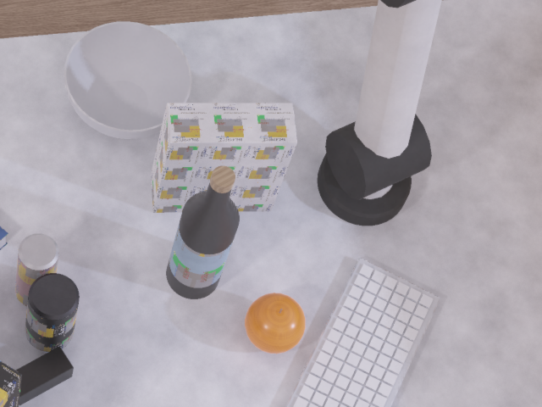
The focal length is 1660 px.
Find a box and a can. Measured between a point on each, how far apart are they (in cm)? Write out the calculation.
Box: pixel (44, 374), depth ≈ 219.1 cm
Can: pixel (35, 262), depth ≈ 215.4 cm
Gap across the image ≈ 14.9 cm
Depth gap = 219.1 - 215.4 = 3.7 cm
Distance = √(gap across the image² + depth gap²) = √(14.9² + 3.7²) = 15.4 cm
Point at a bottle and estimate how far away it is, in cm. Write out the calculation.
Location: (204, 237)
Edge pixels: (178, 224), (233, 239)
Apparent span = √((233 - 178)² + (239 - 224)²) = 57 px
Physical span ≈ 7.5 cm
Distance = focal length × physical span / apparent span = 1660 × 7.5 / 57 = 218.4 cm
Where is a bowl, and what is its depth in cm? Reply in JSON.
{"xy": [125, 78], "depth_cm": 245.0}
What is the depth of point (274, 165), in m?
2.27
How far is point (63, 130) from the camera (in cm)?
240.0
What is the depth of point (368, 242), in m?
2.40
